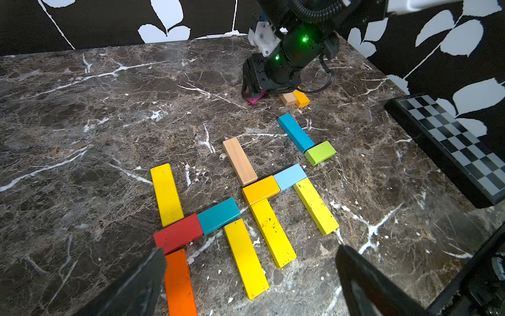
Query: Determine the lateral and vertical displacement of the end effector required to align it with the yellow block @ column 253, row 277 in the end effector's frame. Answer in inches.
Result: right: 0.3 inches; down: 6.1 inches
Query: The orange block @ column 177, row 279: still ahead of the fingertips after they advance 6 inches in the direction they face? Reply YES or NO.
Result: NO
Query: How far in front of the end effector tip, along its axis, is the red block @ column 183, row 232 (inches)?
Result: around 4.4 inches
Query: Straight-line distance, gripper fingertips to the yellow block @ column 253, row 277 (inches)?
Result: around 6.8 inches
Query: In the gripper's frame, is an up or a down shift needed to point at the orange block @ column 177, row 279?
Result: down
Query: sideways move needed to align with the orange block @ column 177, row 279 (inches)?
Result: left: 3.4 inches
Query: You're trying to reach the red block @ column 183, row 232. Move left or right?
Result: left
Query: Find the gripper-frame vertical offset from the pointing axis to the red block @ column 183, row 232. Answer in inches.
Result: down: 4.5 inches
